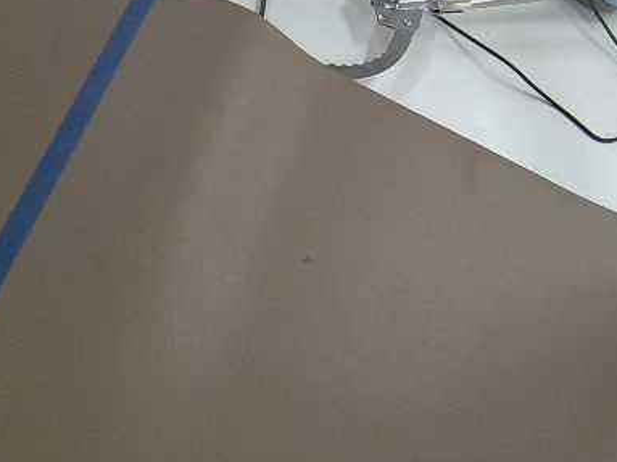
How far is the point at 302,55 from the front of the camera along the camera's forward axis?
1.349ft

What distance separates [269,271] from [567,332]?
17.2 centimetres

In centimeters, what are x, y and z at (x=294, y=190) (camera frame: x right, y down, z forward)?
(-0.7, -2.0, 37.4)

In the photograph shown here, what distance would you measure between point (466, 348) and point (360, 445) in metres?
0.079

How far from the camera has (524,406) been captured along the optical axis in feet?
1.219

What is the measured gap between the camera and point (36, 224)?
1.053 feet

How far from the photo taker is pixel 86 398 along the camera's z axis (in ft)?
0.981

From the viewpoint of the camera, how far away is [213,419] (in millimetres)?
313

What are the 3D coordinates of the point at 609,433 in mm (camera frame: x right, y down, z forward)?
(160, 108, 384)

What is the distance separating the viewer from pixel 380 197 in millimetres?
392

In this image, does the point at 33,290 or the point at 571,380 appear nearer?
the point at 33,290

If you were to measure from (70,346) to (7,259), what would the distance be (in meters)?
0.043

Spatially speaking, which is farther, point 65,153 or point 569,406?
point 569,406

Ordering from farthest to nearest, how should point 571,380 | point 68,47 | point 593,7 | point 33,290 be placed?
point 593,7 > point 571,380 > point 68,47 > point 33,290

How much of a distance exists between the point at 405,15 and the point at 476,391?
324 millimetres

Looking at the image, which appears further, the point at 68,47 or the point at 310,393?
the point at 68,47

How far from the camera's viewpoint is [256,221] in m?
0.360

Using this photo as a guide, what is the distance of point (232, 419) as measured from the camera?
316mm

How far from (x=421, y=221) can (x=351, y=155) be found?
0.167 ft

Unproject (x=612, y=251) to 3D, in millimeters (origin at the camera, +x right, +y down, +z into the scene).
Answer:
(184, 13, 440)

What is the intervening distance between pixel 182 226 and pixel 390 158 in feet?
0.406

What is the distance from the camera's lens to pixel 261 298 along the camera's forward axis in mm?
344

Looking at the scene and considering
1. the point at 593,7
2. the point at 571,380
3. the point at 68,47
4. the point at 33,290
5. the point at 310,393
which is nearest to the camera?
the point at 33,290
